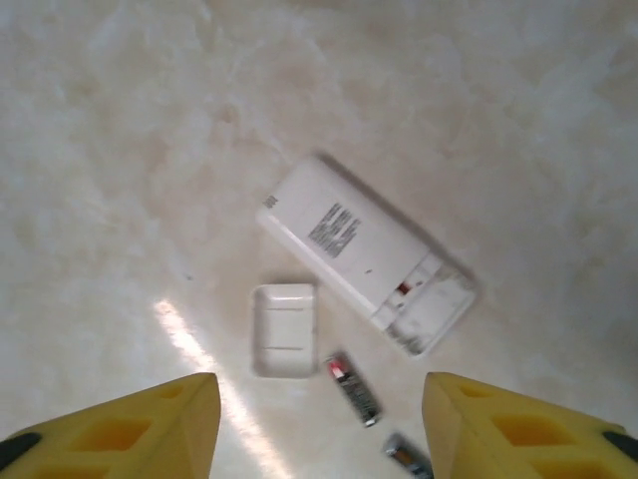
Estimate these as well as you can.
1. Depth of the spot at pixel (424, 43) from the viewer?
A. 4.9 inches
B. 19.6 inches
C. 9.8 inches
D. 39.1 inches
C. 9.8 inches
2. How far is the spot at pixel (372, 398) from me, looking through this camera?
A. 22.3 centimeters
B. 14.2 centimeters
A. 22.3 centimeters
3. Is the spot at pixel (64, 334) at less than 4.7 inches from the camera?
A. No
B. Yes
A. No
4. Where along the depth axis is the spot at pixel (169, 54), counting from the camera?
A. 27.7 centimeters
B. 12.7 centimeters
A. 27.7 centimeters
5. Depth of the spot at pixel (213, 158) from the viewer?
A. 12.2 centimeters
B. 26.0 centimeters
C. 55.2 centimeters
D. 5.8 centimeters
B. 26.0 centimeters
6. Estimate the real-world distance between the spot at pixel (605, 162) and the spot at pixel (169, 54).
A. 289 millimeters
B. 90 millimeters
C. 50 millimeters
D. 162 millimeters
A. 289 millimeters
